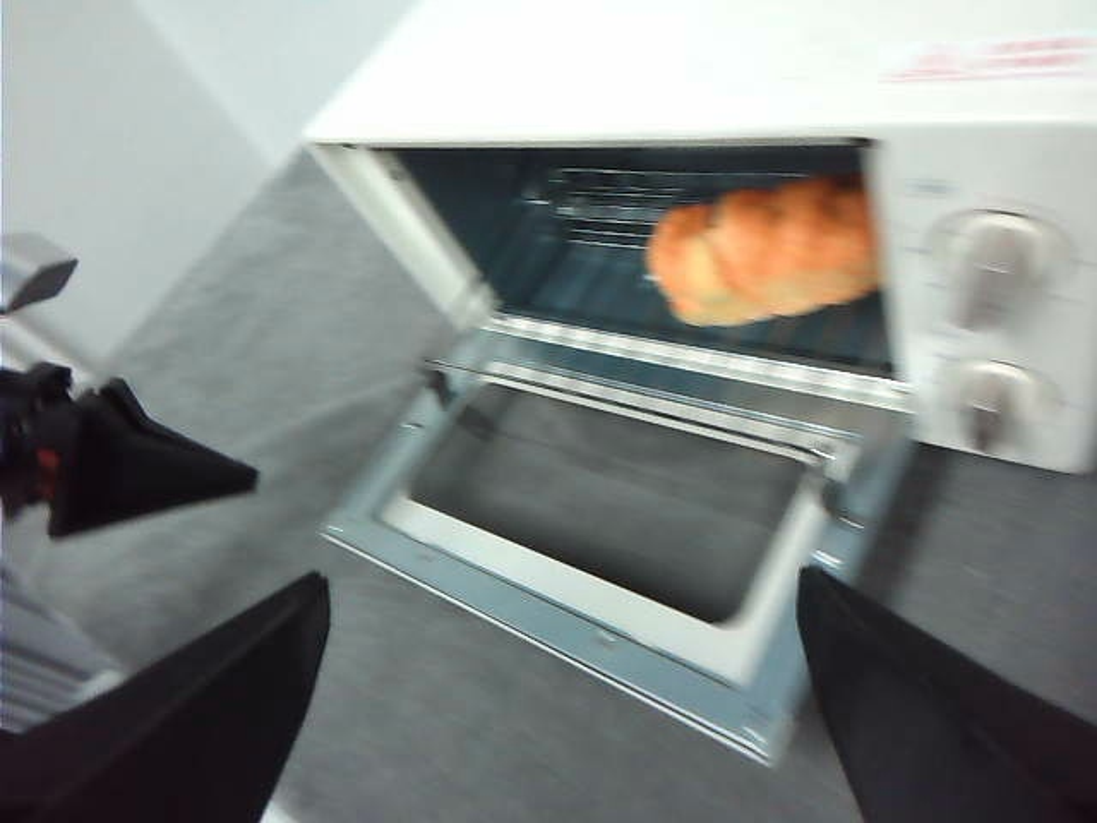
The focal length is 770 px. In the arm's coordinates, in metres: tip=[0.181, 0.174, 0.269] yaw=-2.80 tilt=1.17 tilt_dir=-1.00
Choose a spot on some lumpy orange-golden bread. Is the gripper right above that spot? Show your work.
Lumpy orange-golden bread: pixel (785, 249)
Spot straight below the gripper: below the picture
Error right in the picture ≈ 0.043 m
Error up in the picture ≈ 0.210 m
Picture right, in the arm's axes = (cos(yaw), sin(yaw)) = (cos(-2.80), sin(-2.80)) = (-0.942, -0.335)
Picture up, in the arm's axes = (-sin(yaw), cos(yaw)) = (0.335, -0.942)
Move = error right × picture right + error up × picture up = 0.043 × (-0.942, -0.335) + 0.210 × (0.335, -0.942) = (0.030, -0.212) m
Goal = tip + move = (0.181, 0.174) + (0.030, -0.212) = (0.211, -0.038) m
Distance to move = √(0.030² + (-0.212)²) = 0.214 m
Lined up (within 0.02 m)? 0.214 ≥ 0.02, so no
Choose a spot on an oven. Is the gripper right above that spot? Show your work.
Oven: pixel (614, 472)
Spot straight below the gripper: below the picture
Error right in the picture ≈ -0.087 m
Error up in the picture ≈ 0.212 m
Picture right, in the arm's axes = (cos(yaw), sin(yaw)) = (cos(-2.80), sin(-2.80)) = (-0.942, -0.335)
Picture up, in the arm's axes = (-sin(yaw), cos(yaw)) = (0.335, -0.942)
Move = error right × picture right + error up × picture up = -0.087 × (-0.942, -0.335) + 0.212 × (0.335, -0.942) = (0.153, -0.171) m
Goal = tip + move = (0.181, 0.174) + (0.153, -0.171) = (0.334, 0.003) m
Distance to move = √(0.153² + (-0.171)²) = 0.229 m
Lined up (within 0.02 m)? 0.229 ≥ 0.02, so no
